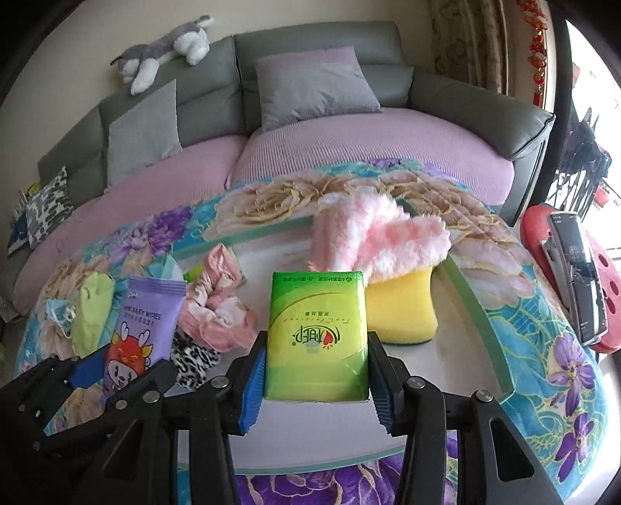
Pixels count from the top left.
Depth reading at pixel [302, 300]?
10.9 cm
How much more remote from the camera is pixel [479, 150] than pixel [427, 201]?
17.9 cm
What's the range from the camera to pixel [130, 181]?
59.6 cm
